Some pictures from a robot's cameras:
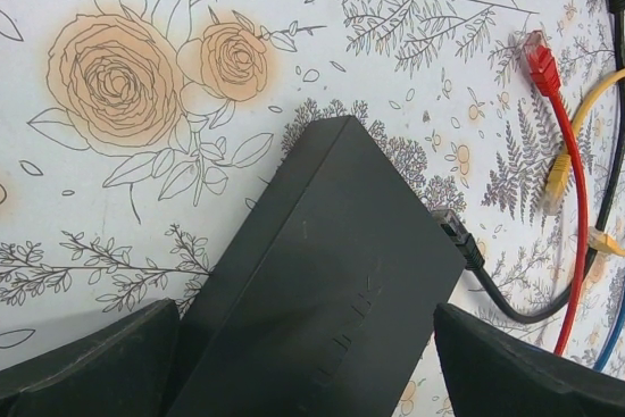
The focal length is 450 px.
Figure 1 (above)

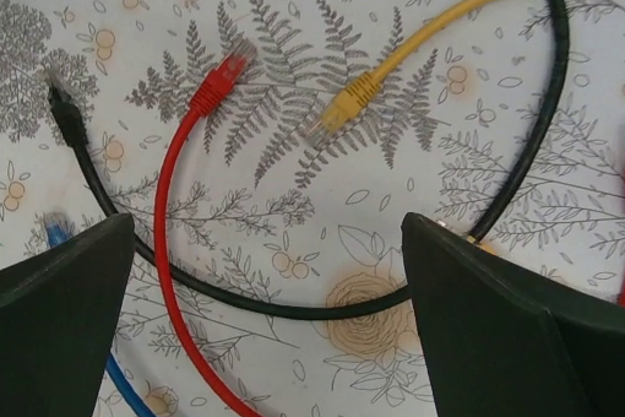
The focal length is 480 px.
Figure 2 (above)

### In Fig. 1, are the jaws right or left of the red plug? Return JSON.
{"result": "left"}

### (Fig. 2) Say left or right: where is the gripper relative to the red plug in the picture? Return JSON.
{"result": "right"}

